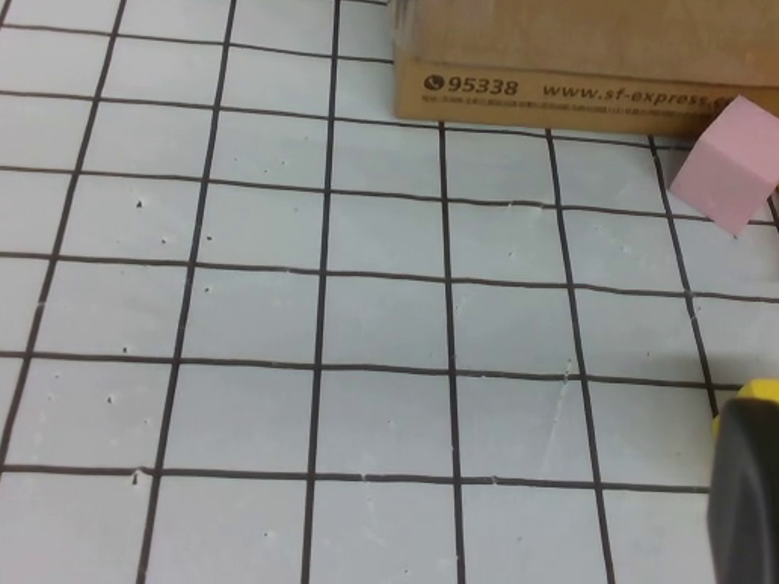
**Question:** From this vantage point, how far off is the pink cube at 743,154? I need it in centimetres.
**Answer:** about 36.6 cm

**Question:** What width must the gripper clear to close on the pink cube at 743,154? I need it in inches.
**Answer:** about 1.4 in

